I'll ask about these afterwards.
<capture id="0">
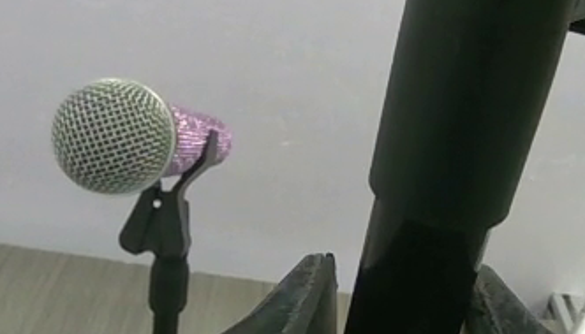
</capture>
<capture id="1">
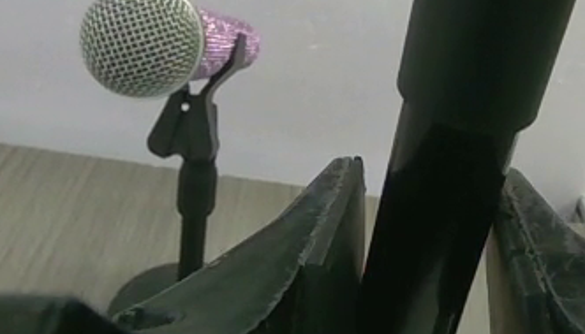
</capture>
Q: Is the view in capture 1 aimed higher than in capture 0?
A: no
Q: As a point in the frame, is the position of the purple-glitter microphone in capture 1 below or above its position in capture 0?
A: above
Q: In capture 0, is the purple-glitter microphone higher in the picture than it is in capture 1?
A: no
